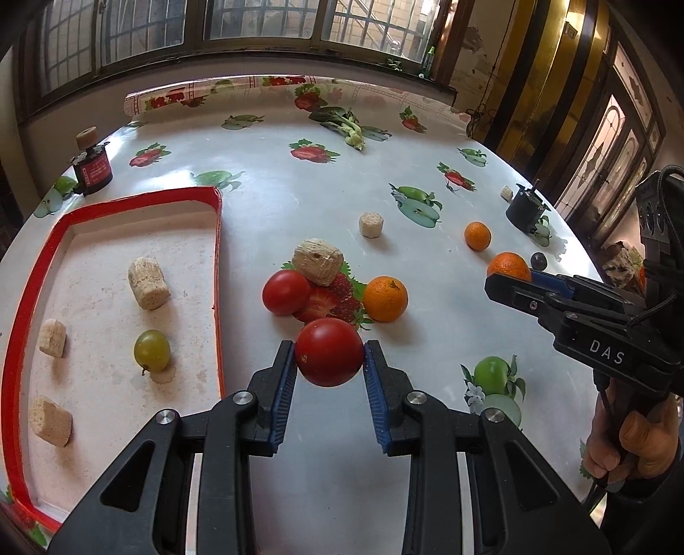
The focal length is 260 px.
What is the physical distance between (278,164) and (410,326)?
267 mm

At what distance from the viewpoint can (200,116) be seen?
0.435 metres

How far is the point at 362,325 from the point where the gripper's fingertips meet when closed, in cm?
7.2

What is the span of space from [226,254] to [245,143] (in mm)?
246

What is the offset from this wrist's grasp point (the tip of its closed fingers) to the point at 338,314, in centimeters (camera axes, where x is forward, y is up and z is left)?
(7.1, 0.9, -0.8)

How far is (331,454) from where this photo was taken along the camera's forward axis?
0.136 meters

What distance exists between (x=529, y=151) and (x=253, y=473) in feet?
5.378

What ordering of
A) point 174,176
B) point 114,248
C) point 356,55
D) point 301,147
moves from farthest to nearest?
1. point 356,55
2. point 301,147
3. point 174,176
4. point 114,248

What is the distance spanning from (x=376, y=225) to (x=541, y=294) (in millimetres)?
166

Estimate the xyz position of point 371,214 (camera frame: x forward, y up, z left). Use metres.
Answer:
(0.258, 0.067, -0.044)

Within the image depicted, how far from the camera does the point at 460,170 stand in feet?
1.479

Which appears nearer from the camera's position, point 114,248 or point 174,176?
point 114,248

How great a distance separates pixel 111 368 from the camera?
0.439 feet

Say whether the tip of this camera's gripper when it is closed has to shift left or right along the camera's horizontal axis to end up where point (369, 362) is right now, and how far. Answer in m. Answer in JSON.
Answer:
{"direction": "right", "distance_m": 0.018}

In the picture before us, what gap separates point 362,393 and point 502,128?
1597 millimetres

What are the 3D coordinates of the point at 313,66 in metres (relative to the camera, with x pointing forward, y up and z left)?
(0.951, 1.019, 0.073)

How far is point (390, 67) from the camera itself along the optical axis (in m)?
0.985

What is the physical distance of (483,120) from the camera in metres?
1.134

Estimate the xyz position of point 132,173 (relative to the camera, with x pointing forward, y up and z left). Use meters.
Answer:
(0.284, 0.158, 0.289)

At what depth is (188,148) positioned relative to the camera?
338 mm

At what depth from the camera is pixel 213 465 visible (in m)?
0.049

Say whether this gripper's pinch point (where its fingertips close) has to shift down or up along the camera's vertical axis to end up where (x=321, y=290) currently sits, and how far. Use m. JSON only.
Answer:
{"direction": "up", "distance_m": 0.027}

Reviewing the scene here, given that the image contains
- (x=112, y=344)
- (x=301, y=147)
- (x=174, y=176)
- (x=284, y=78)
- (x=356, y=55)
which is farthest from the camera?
(x=356, y=55)

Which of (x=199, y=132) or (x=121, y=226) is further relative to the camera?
(x=199, y=132)

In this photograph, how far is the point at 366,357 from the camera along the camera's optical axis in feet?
0.370

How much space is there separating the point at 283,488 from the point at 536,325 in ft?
0.970

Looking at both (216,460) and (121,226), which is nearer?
(216,460)
